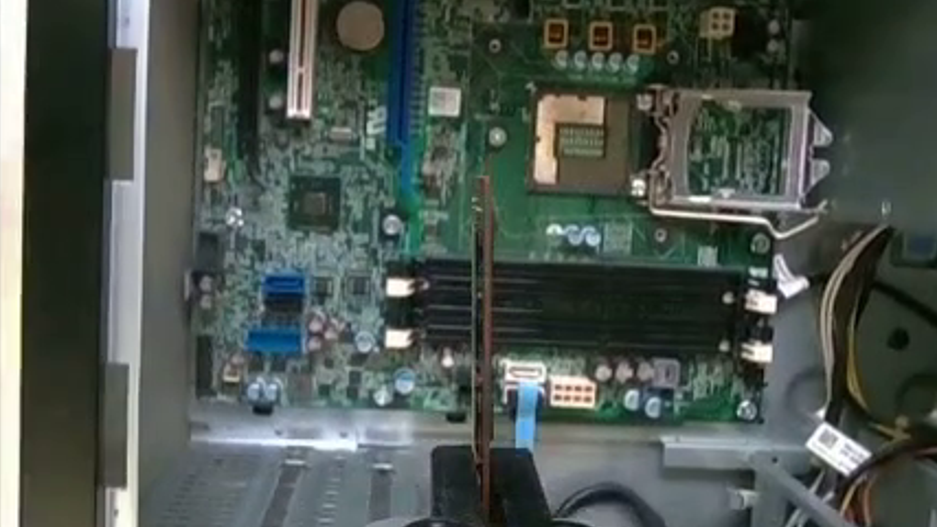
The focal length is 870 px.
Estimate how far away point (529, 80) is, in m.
0.364
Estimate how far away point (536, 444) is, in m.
0.379
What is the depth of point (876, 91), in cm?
31.4
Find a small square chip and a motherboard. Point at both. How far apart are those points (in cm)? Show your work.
Small square chip: at (314, 196), depth ~ 36.5 cm
Motherboard: at (442, 18), depth ~ 36.1 cm
Offset across the image ~ 9.1 cm
Depth offset = 36.5 - 36.1 = 0.4 cm
Straight-line distance = sqrt(offset across the image**2 + depth offset**2) = sqrt(9.1**2 + 0.4**2) = 9.1 cm
